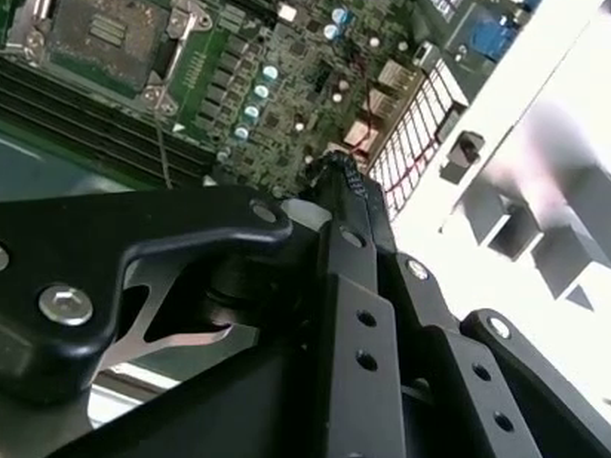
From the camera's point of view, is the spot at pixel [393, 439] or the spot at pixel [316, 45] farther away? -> The spot at pixel [316, 45]
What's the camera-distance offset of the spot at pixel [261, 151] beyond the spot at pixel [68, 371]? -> 295 millimetres
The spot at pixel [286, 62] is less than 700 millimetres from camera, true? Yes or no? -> Yes
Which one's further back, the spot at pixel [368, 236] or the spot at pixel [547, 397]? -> The spot at pixel [368, 236]
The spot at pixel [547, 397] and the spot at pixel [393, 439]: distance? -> 46 millimetres
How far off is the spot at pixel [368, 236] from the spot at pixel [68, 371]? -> 77 millimetres
